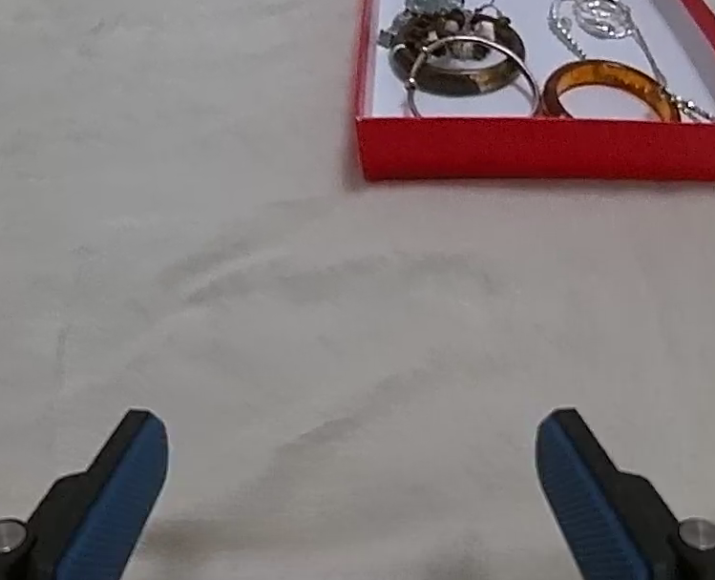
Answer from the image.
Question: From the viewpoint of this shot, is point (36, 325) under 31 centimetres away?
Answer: yes

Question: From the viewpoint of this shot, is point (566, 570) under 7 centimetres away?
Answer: no

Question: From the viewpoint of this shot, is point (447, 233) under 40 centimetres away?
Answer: yes

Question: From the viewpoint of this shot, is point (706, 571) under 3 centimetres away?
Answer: no

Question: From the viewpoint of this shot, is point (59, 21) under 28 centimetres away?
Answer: no

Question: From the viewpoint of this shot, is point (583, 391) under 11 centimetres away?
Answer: no

